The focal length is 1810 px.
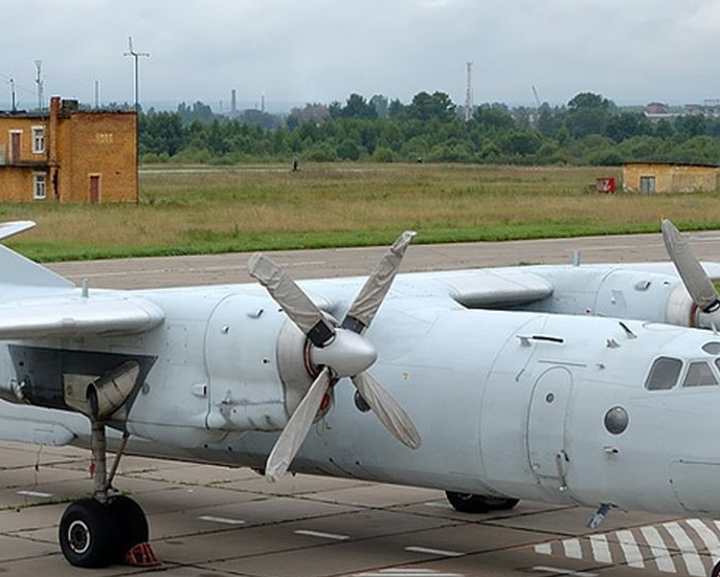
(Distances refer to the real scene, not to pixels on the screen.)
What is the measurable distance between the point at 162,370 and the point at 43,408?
2378mm

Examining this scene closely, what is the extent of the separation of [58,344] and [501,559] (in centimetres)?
625

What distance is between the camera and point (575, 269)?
2704 centimetres

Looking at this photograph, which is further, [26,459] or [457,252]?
[457,252]

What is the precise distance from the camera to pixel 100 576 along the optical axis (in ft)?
71.2

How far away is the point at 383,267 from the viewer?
819 inches

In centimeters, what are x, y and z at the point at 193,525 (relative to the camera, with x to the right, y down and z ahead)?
(-229, 326, 2483)

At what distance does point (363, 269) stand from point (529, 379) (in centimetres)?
4191

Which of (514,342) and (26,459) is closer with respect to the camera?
(514,342)

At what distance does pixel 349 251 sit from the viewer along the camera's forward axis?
71.5m

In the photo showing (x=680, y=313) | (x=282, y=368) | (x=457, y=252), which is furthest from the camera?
(x=457, y=252)

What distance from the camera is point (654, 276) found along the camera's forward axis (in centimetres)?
2638

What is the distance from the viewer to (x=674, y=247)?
23.3 meters

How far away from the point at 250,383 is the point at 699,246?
186ft

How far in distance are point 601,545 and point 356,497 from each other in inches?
175

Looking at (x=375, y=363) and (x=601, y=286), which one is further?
(x=601, y=286)

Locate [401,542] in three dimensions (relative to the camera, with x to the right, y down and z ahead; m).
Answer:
(0.54, 3.34, 23.85)

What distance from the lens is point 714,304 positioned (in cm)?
2472

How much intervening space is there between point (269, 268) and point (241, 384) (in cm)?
203

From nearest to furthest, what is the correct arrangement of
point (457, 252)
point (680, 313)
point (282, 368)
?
point (282, 368), point (680, 313), point (457, 252)

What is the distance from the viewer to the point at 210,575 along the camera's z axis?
21.8 meters

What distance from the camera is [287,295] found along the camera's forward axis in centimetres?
2016

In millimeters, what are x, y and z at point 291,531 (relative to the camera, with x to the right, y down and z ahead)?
(-927, 3291, 24526)
